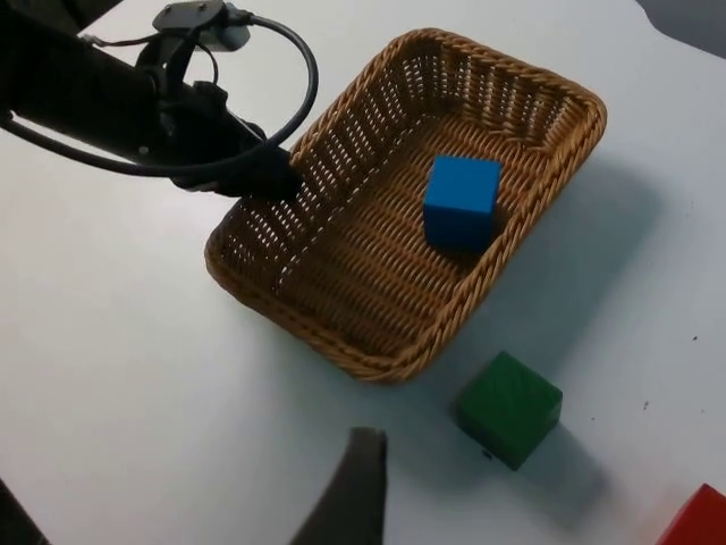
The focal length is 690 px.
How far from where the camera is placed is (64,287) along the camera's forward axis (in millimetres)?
606

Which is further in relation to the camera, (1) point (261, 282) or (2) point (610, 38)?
(2) point (610, 38)

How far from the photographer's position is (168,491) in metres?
0.499

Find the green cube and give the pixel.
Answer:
[511, 410]

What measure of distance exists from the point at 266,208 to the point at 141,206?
16.0cm

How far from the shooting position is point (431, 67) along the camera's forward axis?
0.618m

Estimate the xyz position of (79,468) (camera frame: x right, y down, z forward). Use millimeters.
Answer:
(-209, 131, 518)

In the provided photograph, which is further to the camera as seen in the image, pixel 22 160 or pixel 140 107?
pixel 22 160

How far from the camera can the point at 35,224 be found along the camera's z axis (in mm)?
648

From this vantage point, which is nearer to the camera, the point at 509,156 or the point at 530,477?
the point at 530,477

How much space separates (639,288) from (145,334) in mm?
390

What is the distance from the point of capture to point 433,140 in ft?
2.037

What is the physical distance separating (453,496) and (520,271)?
18.4 centimetres

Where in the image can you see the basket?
(339, 329)

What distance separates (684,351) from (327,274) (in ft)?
0.895

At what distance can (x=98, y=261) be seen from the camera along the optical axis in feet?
2.016

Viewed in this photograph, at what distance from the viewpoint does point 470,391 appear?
0.449 m

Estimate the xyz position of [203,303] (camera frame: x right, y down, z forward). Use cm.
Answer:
(-13.2, 0.9, 57.6)

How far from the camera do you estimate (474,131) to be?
2.033ft

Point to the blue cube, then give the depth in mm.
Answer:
(462, 201), 509 mm
